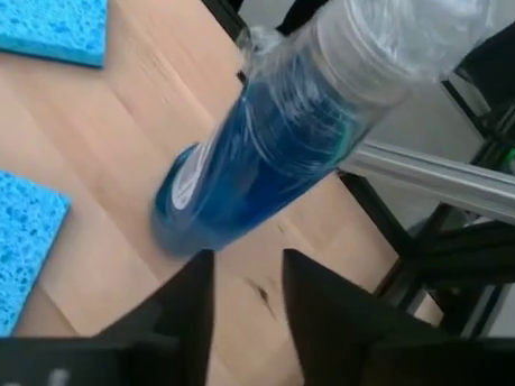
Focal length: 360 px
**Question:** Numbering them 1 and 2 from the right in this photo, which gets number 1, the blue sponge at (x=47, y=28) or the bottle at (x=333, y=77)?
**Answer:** the bottle

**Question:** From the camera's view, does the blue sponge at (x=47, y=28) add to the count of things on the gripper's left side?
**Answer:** yes

